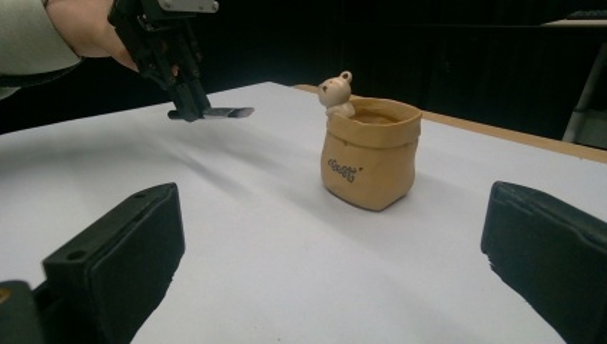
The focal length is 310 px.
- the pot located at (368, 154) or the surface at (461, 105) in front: pot located at (368, 154)
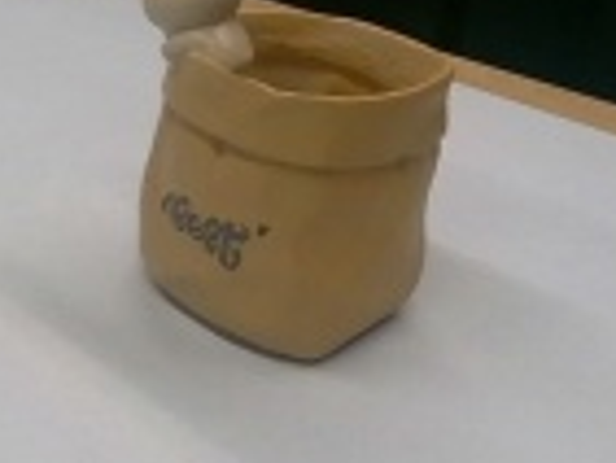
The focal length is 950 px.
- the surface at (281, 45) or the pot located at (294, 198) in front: pot located at (294, 198)
